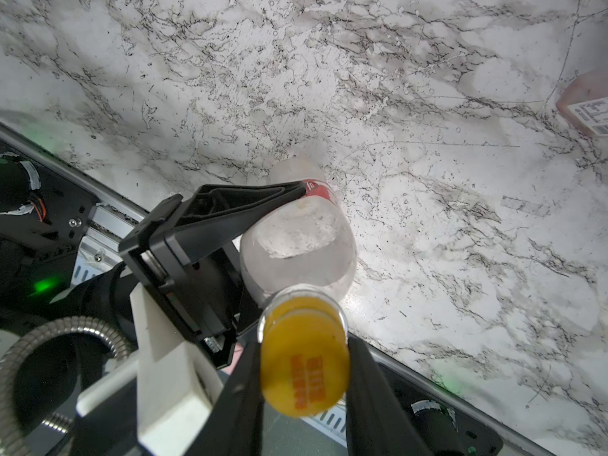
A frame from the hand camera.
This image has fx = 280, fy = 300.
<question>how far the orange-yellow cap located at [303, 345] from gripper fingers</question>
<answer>2.1cm</answer>
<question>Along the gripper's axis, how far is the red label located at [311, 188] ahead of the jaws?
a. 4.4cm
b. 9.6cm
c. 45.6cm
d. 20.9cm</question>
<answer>b.</answer>
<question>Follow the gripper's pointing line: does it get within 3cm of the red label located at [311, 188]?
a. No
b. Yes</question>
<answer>b.</answer>
